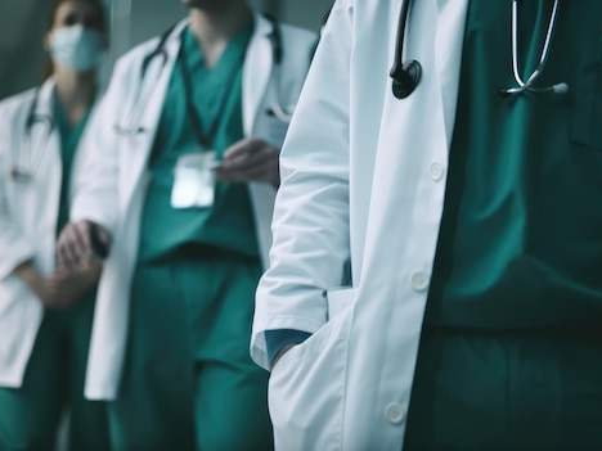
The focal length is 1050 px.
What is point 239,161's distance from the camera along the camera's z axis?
2121 millimetres

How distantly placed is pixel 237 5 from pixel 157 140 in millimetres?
368

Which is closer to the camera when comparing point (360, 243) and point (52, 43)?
point (360, 243)

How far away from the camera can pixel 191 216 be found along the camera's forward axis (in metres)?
2.12

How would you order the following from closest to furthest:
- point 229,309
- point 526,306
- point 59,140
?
1. point 526,306
2. point 229,309
3. point 59,140

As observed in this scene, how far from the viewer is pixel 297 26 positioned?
2448 mm

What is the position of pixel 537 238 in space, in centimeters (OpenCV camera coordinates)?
(24, 1, 105)

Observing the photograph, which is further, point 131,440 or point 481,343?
point 131,440

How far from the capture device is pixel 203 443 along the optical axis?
6.57 ft

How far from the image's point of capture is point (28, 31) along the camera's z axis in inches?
112

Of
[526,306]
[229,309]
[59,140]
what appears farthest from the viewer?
[59,140]

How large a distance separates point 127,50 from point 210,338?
0.97 m

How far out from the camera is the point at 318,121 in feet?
3.94

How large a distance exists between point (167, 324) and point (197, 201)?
27 centimetres

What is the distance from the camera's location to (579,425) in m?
1.01

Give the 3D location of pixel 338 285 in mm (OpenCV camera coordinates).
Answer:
(42, 67, 1166)

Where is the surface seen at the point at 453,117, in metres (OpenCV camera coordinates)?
(0.16, -0.11, 1.10)

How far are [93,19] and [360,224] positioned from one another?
1.81 m

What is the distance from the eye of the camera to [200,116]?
224 centimetres

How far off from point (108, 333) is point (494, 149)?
1381mm

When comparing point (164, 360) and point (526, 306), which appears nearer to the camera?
point (526, 306)

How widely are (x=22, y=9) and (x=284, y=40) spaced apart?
94cm

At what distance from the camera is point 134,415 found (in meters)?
2.22
